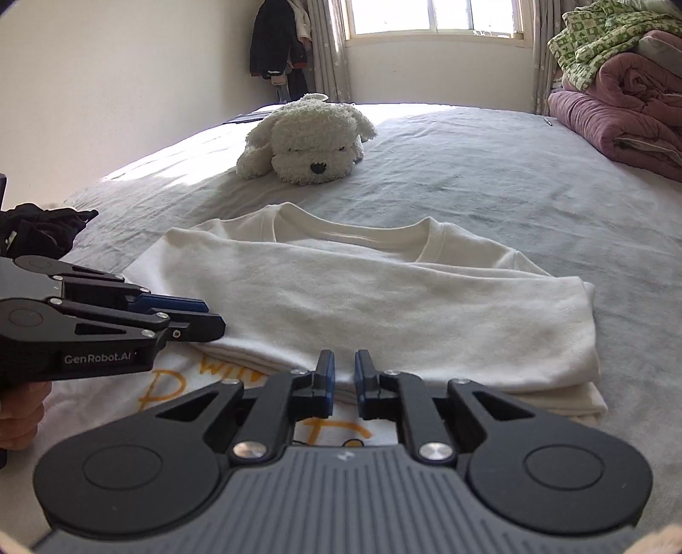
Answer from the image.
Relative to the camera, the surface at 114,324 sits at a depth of 0.119 m.
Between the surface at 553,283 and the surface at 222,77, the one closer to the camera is the surface at 553,283.
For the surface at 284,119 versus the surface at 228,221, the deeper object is the surface at 284,119.
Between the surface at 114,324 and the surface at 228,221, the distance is 0.200 m.
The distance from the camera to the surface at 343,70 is 2.089 m.
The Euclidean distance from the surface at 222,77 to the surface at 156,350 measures 2.449 m.
